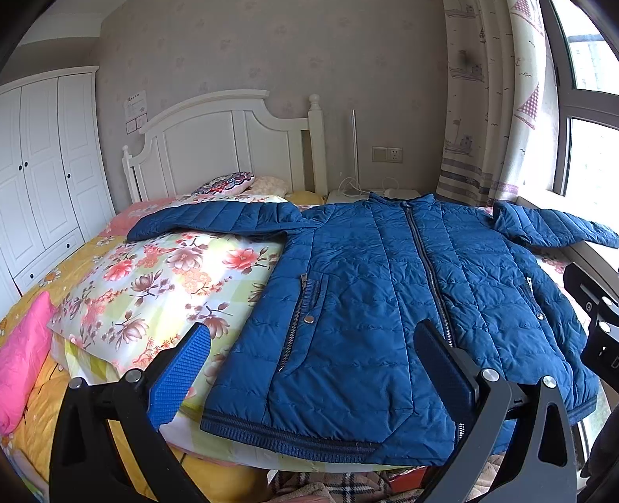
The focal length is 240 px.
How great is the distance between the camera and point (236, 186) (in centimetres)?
109.7

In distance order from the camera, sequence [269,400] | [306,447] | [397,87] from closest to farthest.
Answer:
[306,447] < [269,400] < [397,87]

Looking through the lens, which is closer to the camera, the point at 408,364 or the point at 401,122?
the point at 408,364

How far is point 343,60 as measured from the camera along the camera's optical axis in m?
1.00

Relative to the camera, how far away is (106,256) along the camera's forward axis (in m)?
0.44

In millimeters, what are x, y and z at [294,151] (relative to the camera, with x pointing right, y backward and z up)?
(-84, -1262, 552)

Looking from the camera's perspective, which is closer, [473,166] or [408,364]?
[408,364]

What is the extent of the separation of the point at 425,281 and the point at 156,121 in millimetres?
1749

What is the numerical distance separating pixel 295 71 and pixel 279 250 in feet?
3.73

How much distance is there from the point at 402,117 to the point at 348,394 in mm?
1322

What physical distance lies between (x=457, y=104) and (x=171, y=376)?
124.2 cm

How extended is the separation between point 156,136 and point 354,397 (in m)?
1.79

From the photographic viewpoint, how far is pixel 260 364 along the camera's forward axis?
24.3cm

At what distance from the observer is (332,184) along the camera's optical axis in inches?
53.15

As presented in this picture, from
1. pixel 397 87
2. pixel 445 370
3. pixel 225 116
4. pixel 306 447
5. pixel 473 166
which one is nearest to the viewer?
pixel 445 370

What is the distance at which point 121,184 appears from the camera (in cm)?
155.9

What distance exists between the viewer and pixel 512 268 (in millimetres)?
328

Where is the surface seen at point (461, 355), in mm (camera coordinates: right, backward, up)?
(59, -76, -40)

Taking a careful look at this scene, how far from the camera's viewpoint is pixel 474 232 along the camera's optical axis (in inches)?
17.58

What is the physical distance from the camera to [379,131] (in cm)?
116.3

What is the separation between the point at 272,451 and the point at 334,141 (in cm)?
133.2

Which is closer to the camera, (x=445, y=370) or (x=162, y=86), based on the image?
(x=445, y=370)

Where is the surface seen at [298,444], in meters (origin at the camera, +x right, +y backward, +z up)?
(-0.010, -0.163, -0.167)
